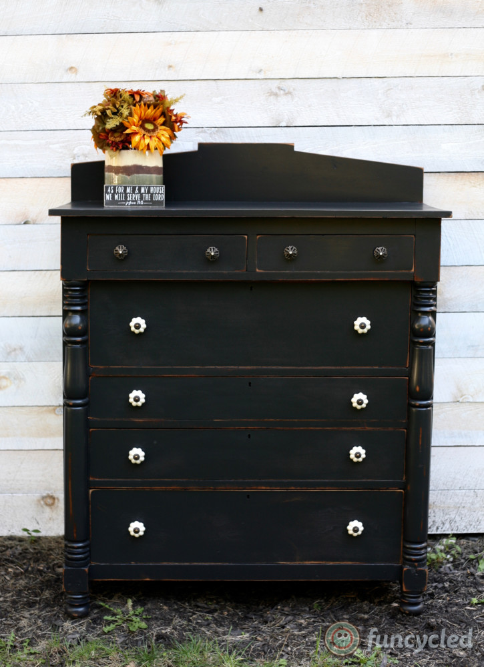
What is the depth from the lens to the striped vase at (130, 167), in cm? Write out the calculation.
Edges: (104, 168), (162, 168)
Real size parallel to the image plane: about 18.7 cm
Size in pixels = 162 - 104 = 58 px
Focal length: about 720 px
Depth = focal length * real size / size in pixels = 720 * 18.7 / 58 = 232.1 cm
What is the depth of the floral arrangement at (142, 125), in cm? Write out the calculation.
Edges: (85, 114), (186, 120)
Real size parallel to the image plane: about 32.4 cm
Size in pixels = sqrt((186 - 85)^2 + (120 - 114)^2) = 101 px
Depth = focal length * real size / size in pixels = 720 * 32.4 / 101 = 231.0 cm
